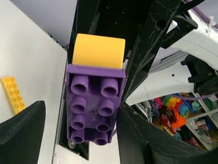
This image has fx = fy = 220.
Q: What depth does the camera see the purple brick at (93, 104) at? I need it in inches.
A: 5 in.
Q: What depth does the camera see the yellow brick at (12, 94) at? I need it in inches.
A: 18 in.
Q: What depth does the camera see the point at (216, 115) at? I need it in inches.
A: 133 in.
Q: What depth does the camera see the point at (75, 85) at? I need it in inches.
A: 5 in.
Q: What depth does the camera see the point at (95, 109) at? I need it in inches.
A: 5 in.
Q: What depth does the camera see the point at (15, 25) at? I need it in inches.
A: 23 in.
